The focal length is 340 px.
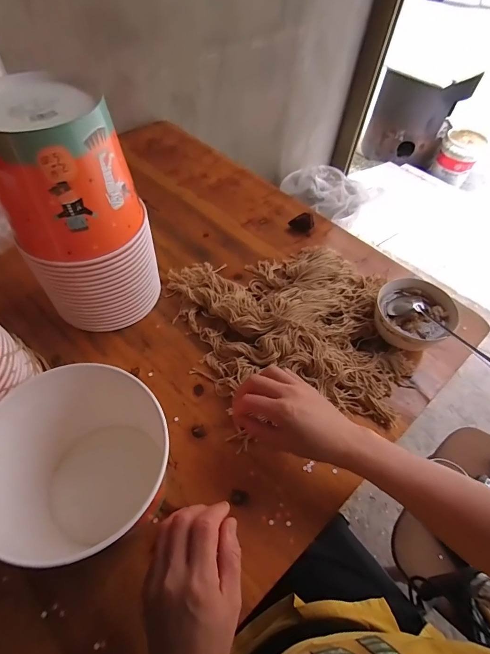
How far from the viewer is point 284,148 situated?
4.234ft

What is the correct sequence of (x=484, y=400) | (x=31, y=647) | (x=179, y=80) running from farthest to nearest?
(x=484, y=400)
(x=179, y=80)
(x=31, y=647)

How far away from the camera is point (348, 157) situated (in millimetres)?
1509

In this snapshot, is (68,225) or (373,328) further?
(373,328)

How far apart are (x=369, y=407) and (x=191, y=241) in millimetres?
412

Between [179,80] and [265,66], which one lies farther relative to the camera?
[265,66]

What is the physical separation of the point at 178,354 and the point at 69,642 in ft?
1.08

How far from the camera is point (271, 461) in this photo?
402mm

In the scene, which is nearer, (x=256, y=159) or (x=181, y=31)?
(x=181, y=31)

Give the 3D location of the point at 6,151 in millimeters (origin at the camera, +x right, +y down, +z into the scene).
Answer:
(-216, -156, 316)

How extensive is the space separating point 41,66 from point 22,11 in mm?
107

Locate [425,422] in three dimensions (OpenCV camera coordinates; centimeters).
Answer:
(62.9, 33.7, 118.7)

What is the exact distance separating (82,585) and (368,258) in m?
0.63

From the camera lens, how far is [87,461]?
35.6 cm

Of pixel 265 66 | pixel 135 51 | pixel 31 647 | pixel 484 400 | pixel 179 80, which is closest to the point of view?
pixel 31 647

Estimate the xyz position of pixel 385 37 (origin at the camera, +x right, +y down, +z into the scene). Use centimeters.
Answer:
(44.8, -91.9, 121.5)

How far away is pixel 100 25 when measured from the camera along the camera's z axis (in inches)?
29.07

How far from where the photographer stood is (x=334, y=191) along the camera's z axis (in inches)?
48.24

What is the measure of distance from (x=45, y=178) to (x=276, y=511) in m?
0.42

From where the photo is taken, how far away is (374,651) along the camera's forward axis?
23.0cm

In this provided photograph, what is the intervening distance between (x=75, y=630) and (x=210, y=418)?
0.25m

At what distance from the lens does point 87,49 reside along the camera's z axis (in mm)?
747

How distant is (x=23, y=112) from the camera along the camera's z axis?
34.4cm
